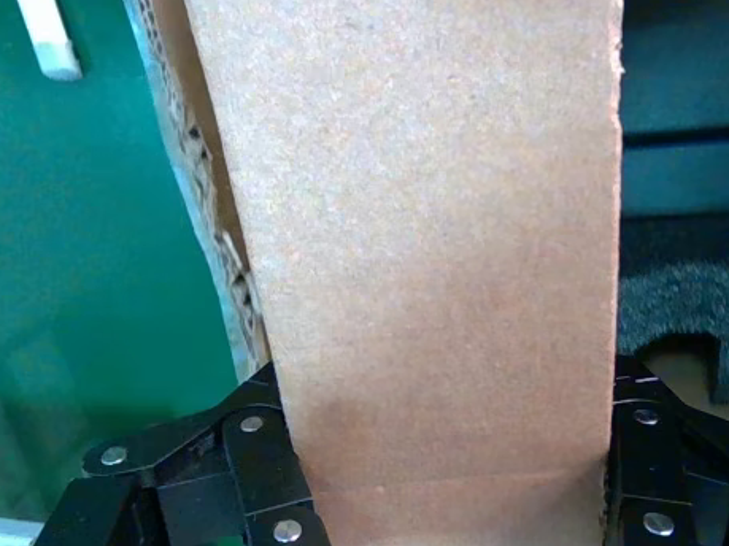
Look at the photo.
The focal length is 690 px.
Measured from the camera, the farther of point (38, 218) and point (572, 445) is point (38, 218).
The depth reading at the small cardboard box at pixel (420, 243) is eleven centimetres.
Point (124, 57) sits one hundred seventeen centimetres from the camera.
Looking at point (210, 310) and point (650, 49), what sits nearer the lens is point (650, 49).
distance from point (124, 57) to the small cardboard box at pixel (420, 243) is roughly one hundred eighteen centimetres
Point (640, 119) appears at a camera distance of thirty-nine centimetres.
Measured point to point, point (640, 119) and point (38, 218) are one hundred twenty-nine centimetres apart.
